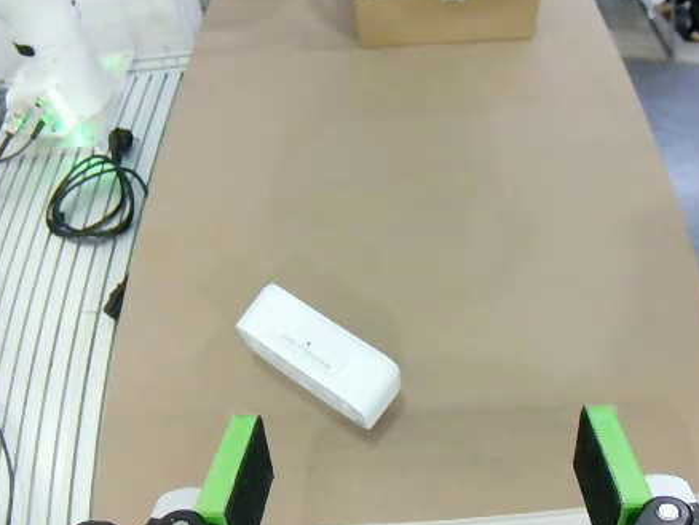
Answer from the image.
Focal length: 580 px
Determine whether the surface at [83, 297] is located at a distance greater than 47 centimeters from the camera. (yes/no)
Yes
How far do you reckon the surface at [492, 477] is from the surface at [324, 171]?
36 centimeters
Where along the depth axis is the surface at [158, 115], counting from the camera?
90 centimeters
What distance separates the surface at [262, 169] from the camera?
64 centimeters
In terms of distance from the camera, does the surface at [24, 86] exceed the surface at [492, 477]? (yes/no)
Yes
